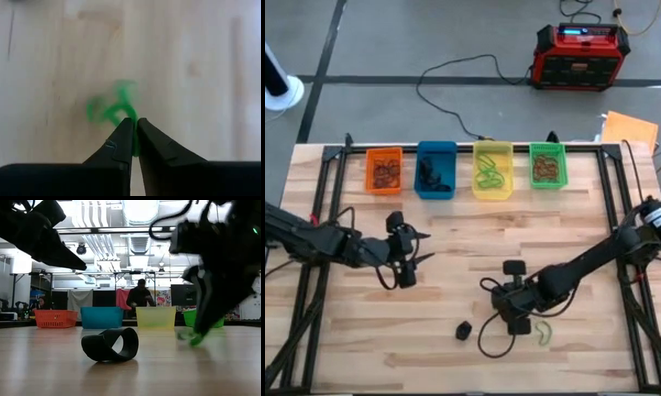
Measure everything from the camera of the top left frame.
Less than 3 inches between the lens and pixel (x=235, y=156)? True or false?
false

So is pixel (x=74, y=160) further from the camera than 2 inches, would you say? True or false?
true

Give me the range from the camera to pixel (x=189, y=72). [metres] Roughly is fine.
0.13 metres

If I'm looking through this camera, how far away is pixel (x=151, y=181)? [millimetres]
77 millimetres

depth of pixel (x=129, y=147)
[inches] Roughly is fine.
3 inches

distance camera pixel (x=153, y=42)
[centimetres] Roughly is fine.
13 centimetres

